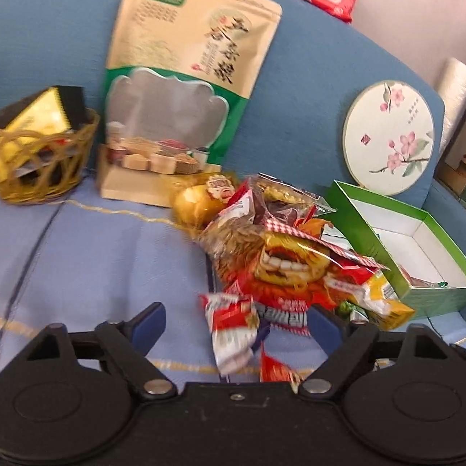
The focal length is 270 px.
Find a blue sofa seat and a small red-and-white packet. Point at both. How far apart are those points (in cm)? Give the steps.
Blue sofa seat: at (60, 256), depth: about 18.8 cm
Small red-and-white packet: at (234, 330), depth: about 17.2 cm
Offset across the image: about 15.1 cm
Depth offset = 18.8 - 17.2 = 1.6 cm
Total distance = sqrt(offset across the image^2 + depth offset^2) = sqrt(15.1^2 + 1.6^2) = 15.2 cm
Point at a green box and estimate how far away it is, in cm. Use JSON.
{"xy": [407, 249], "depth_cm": 44.6}
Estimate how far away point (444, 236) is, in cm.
41.4
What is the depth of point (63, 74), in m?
0.237
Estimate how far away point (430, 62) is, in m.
0.387
